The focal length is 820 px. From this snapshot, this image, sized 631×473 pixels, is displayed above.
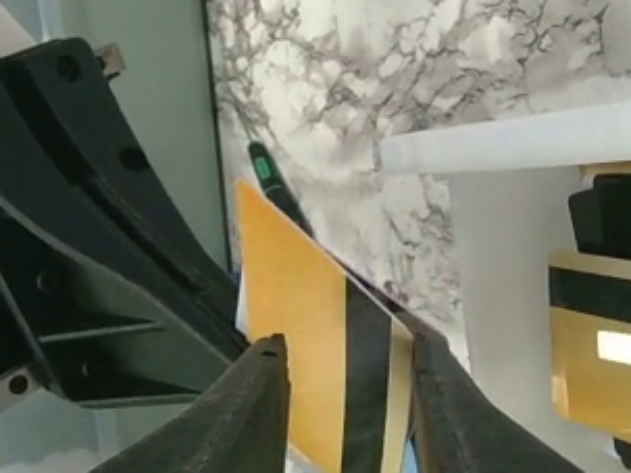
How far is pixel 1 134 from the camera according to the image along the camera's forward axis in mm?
228

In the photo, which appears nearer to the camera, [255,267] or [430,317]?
[255,267]

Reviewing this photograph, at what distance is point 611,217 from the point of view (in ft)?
0.760

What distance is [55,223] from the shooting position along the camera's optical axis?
0.222 meters

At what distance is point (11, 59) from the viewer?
0.778 feet

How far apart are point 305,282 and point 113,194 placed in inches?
3.26

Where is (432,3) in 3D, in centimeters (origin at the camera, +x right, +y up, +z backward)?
(4.8, 9.6, -33.5)

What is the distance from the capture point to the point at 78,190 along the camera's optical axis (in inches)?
9.05

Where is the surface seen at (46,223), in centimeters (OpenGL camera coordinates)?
(-7.1, 0.3, -22.1)

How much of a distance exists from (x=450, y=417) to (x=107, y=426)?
575 millimetres

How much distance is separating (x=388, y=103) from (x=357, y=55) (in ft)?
0.122

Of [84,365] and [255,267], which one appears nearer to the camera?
[255,267]

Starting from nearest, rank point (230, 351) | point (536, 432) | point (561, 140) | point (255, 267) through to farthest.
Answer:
point (561, 140)
point (255, 267)
point (230, 351)
point (536, 432)

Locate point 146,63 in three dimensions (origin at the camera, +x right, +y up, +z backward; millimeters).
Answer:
(-124, 127, -615)

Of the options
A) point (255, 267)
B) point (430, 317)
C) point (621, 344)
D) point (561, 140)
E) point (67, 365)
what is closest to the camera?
point (561, 140)

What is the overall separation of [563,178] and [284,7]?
0.269 metres

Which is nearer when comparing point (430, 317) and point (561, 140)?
point (561, 140)

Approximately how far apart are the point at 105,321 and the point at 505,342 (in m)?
0.126

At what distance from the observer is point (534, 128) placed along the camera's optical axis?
0.159m

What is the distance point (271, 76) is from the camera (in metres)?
0.524

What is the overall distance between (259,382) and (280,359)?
0.053ft

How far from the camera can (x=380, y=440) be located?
0.593 ft

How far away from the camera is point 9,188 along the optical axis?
223 millimetres
